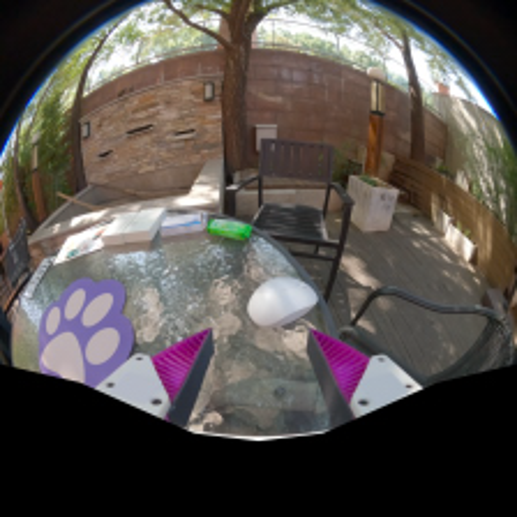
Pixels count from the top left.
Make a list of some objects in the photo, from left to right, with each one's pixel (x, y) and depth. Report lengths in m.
1. white box: [114, 231], 0.387 m
2. white box: [144, 225], 0.407 m
3. green plastic bottle: [234, 229], 0.403 m
4. white box: [261, 130], 2.604 m
5. white computer mouse: [278, 301], 0.237 m
6. black metal chair: [308, 160], 1.162 m
7. white planter box: [372, 208], 1.801 m

